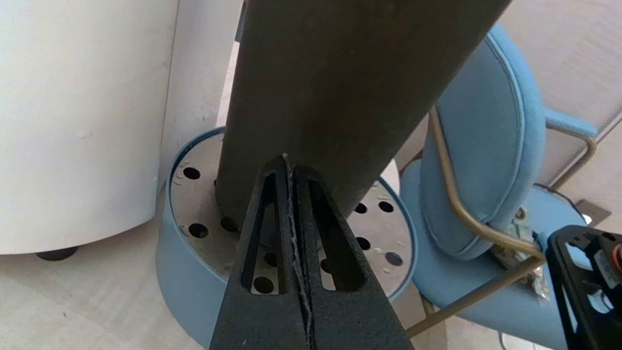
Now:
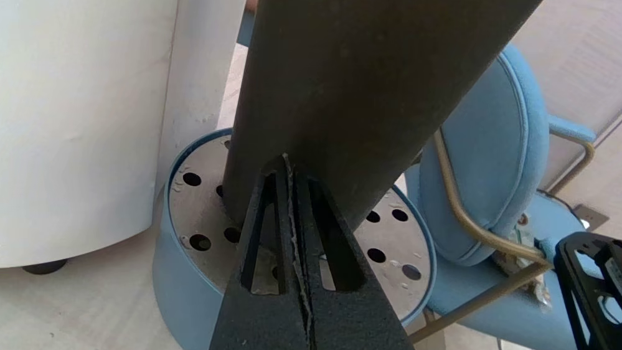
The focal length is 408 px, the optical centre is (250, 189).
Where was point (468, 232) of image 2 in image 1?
[466, 226]
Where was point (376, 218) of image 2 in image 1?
[364, 209]
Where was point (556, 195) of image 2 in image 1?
[558, 191]
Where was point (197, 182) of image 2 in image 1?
[197, 175]
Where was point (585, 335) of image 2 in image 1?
[573, 326]
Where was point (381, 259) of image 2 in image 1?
[366, 247]
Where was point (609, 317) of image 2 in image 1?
[596, 307]
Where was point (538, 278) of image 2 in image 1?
[536, 271]
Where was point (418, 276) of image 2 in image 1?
[399, 262]
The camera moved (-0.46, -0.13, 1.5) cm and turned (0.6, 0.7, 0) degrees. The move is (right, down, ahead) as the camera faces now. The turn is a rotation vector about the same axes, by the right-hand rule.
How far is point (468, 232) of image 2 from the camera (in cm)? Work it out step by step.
In image 1: (466, 226)
Lens distortion: small
Without the rotation = (466, 226) rotated by (-0.6, -0.7, 0) degrees = (460, 230)
Shift in x = 460 - 468 = -8 px, too small to triangulate
Depth by eye ≈ 63.8 cm
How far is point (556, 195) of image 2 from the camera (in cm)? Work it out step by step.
In image 1: (558, 191)
Lens distortion: small
Without the rotation = (558, 191) rotated by (-0.6, -0.7, 0) degrees = (550, 195)
Shift in x = 550 - 556 = -6 px, too small to triangulate
Depth by eye ≈ 109.7 cm
